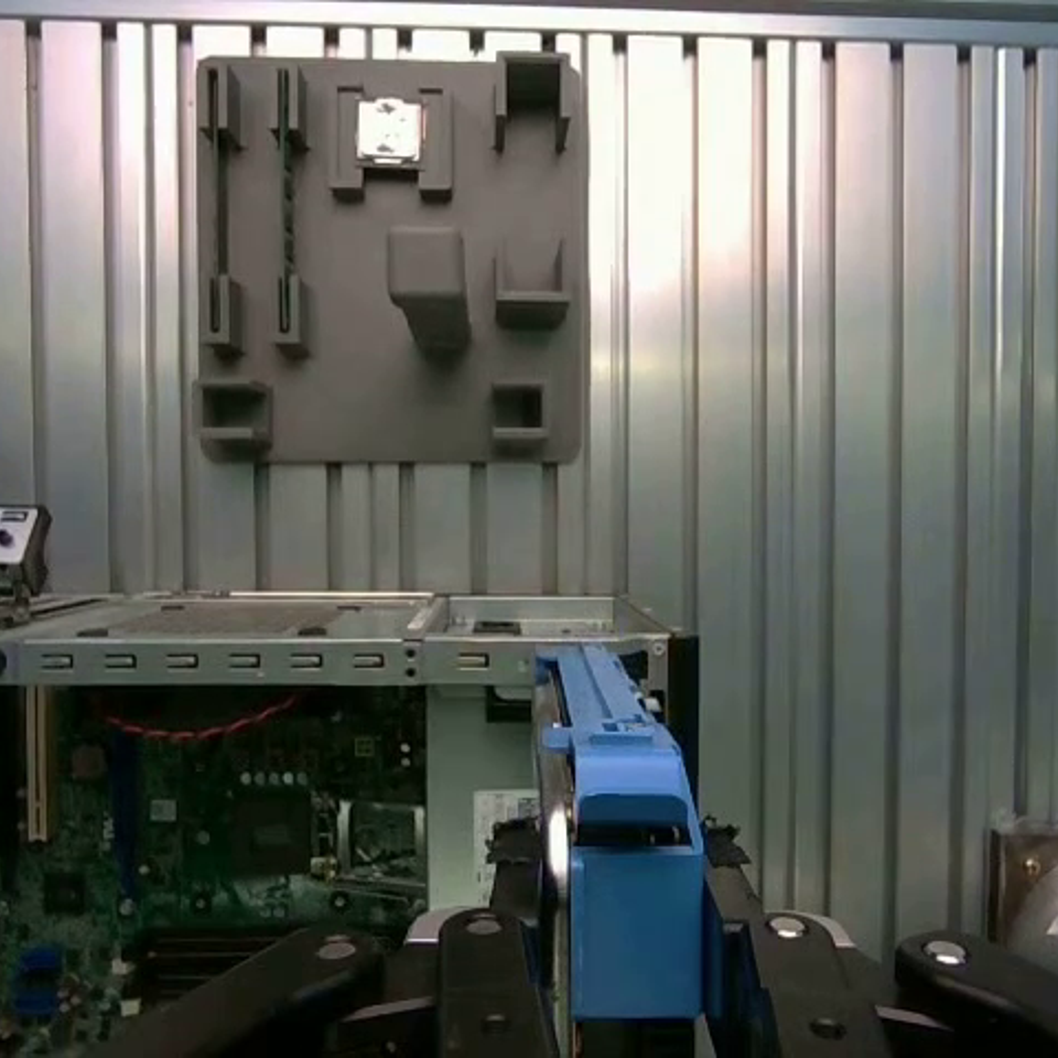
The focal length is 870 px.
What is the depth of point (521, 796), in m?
0.334
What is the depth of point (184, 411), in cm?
47.7
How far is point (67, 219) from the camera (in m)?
0.470
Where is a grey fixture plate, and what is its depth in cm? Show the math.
Location: (395, 208)
Opposite edges: (390, 62), (390, 459)
Size in the image = 459 − 62 = 397 px
Physical size ≈ 21.4 cm
Distance = focal length × physical size / size in the image = 870 × 21.4 / 397 = 46.9 cm
